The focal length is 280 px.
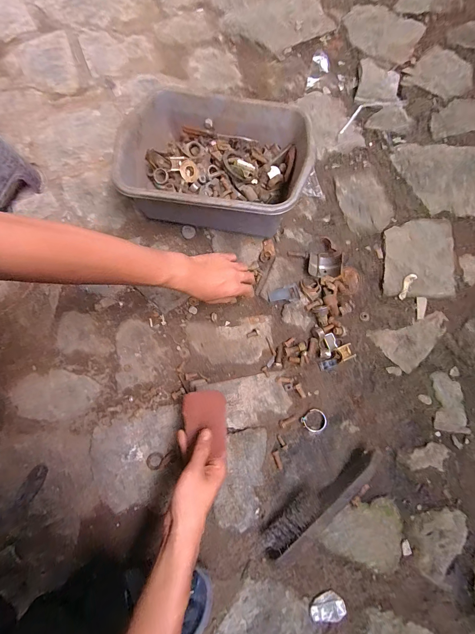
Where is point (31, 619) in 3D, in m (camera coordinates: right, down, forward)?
(-0.291, 0.426, 0.395)

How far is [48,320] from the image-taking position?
0.545 m

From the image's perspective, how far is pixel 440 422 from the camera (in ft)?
1.647

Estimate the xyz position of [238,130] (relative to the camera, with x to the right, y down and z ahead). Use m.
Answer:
(0.002, -0.384, 0.578)

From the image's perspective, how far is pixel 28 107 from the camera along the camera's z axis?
2.208 feet

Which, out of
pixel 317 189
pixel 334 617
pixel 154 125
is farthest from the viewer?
pixel 317 189

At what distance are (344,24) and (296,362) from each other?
0.917 m

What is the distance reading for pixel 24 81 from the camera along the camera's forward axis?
0.688 m

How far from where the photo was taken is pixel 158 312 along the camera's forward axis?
55.0 cm

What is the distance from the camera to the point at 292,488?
0.474 m

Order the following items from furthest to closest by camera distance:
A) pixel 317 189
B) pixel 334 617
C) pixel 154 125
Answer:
pixel 317 189 → pixel 154 125 → pixel 334 617

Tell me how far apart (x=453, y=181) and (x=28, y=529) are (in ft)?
3.412

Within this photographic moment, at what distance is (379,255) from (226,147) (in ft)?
1.271

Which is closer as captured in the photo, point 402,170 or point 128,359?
point 128,359

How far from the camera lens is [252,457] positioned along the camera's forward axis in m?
0.487

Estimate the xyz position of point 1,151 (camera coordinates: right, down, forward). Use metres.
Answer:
(-0.427, -0.299, 0.507)

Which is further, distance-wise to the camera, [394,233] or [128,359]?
[394,233]

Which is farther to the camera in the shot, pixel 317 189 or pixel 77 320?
pixel 317 189

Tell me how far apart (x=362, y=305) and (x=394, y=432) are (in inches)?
9.33

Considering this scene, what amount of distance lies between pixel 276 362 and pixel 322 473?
0.202 m

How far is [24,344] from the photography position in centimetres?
53.2

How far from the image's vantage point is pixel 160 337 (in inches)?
21.29

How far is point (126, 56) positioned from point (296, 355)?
0.867m
